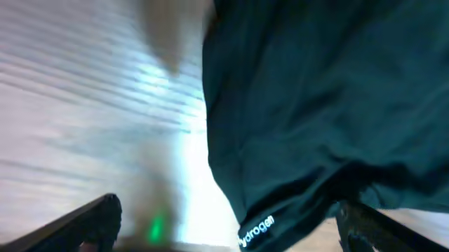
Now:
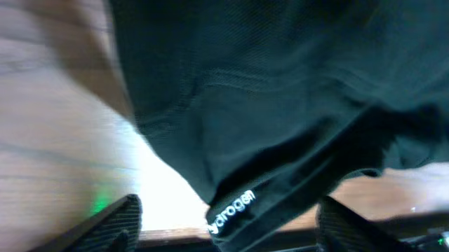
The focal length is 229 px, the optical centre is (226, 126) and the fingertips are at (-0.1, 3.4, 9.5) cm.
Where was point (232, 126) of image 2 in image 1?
[261, 167]
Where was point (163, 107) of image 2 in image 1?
[224, 154]
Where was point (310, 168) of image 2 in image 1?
[312, 201]
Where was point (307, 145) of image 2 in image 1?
[309, 184]
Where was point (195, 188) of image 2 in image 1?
[234, 211]
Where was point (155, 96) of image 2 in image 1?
[221, 147]
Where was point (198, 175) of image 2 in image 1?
[238, 201]
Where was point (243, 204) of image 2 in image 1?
[265, 226]
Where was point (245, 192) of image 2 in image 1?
[267, 217]
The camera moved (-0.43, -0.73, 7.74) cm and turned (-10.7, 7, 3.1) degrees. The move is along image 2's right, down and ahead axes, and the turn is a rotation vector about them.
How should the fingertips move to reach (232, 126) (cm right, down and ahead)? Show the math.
In image 1: (261, 167)
Lens distortion: small
With the camera's turn undone = (261, 167) rotated by (10.7, -7, -3.1) degrees = (233, 122)
Disparity in y = 122 − 126 = -4 px, too small to triangulate
Depth by eye ≈ 11.3 cm
Right of the camera = (x − centre x) × depth ÷ focal length = (232 − 226) × 11.3 ÷ 229 = 0.3 cm
Down from the camera = (y − centre y) × depth ÷ focal length = (126 − 126) × 11.3 ÷ 229 = 0.0 cm
From the fingertips = (right, down, depth) − fingertips = (0.3, 0.0, 11.3) − (-0.1, 3.4, 9.5) = (0.4, -3.4, 1.8) cm
Would closing now pinch that exact spot? no
